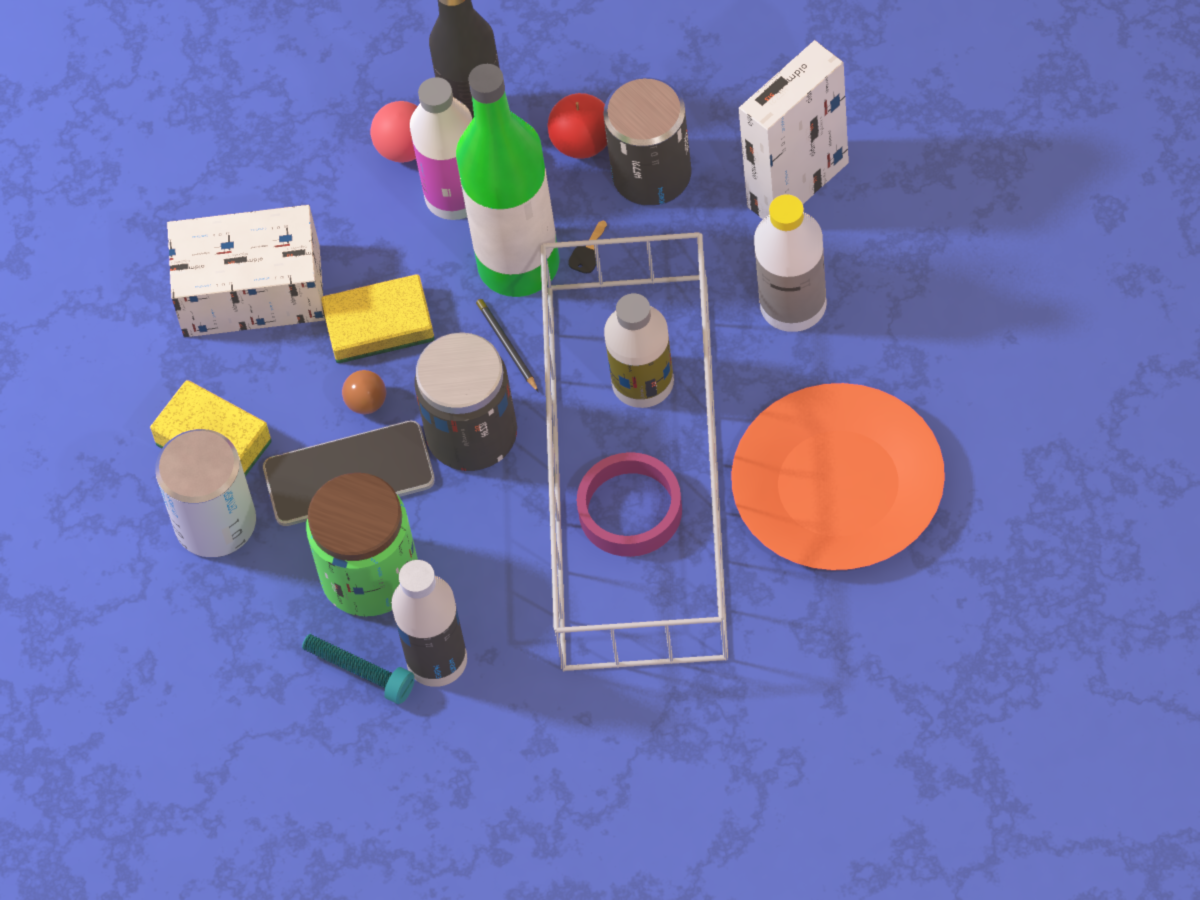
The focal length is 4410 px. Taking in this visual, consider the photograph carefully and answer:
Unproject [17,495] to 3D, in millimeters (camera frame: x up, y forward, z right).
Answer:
(-41, 3974, -525)

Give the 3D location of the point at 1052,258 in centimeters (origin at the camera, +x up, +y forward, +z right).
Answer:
(17.4, 401.2, 41.1)

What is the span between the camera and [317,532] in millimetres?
3798

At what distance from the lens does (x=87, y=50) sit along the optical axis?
420.6 centimetres

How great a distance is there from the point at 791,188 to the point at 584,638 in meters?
0.473

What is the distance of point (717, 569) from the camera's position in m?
3.795

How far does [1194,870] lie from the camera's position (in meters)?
3.709

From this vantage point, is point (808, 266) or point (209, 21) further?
point (209, 21)

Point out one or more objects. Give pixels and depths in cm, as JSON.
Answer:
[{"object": "ball", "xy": [394, 131], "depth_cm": 407.1}]

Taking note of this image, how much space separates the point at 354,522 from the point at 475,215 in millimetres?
319

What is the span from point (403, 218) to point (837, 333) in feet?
1.386

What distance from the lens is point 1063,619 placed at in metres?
3.833

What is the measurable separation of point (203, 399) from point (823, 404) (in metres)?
0.557

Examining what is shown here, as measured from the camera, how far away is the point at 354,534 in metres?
3.794

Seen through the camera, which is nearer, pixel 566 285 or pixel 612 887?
pixel 612 887

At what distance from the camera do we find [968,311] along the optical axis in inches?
157.15

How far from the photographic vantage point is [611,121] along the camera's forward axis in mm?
3989
